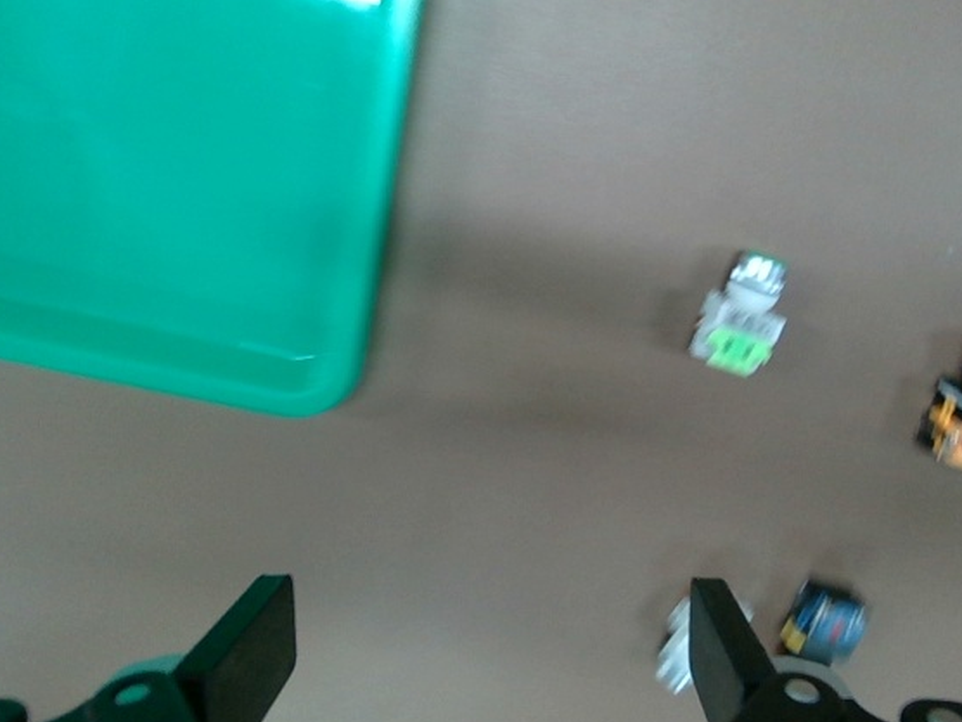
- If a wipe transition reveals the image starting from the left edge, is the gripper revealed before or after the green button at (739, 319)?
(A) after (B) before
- B
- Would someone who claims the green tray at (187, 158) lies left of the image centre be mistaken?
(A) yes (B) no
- B
